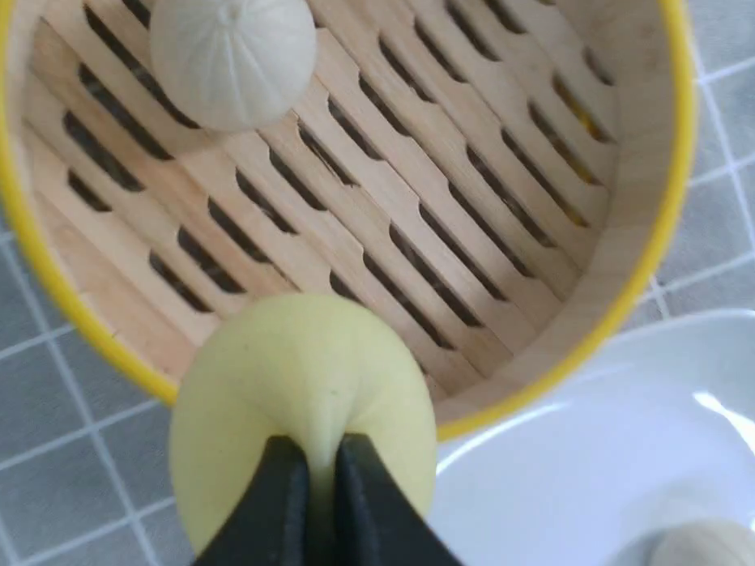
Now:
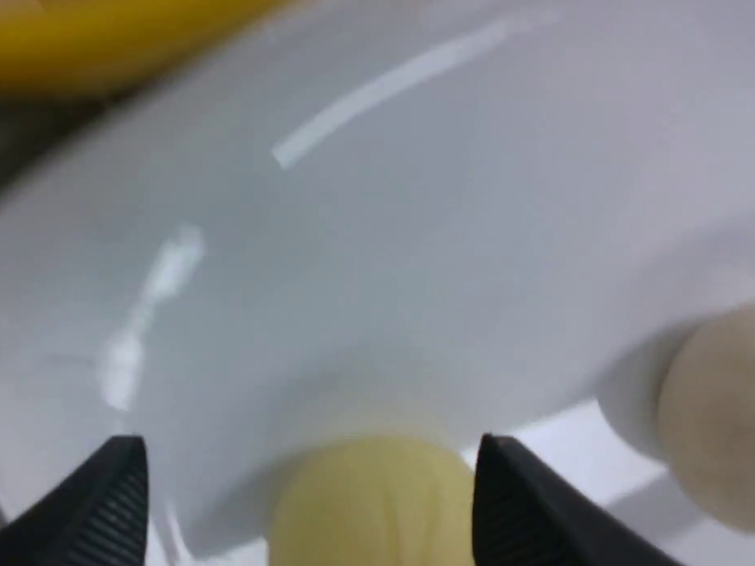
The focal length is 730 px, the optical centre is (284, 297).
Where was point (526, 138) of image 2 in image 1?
[571, 453]
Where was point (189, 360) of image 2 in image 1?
out of view
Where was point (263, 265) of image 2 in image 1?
[432, 527]
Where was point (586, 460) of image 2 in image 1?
out of view
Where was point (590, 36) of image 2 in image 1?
[600, 398]
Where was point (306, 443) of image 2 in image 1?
out of view
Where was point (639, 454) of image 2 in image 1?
out of view
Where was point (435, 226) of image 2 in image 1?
[525, 503]
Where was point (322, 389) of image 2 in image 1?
out of view
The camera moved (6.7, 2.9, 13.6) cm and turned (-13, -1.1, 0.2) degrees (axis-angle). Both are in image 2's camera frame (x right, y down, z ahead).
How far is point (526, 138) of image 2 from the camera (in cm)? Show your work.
Same point in image 1: (571, 453)
Lens distortion: small
Corrected for the turn = (571, 453) rotated by (13, 1.1, -0.2) degrees = (581, 285)
Shift in y = 285 − 138 = 147 px
Pixels from centre = 285 − 297 = -12 px
Depth = (focal length × move down − pixels from centre × move ahead) / shift = (730 × 2.9 − (-12) × 13.6) / 147 = (2117 − (-163.2)) / 147 = 2280.2 / 147 = 15.5 cm
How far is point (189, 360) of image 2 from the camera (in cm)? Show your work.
Same point in image 1: out of view, so can't triangulate
Depth by eye ≈ 16.3 cm
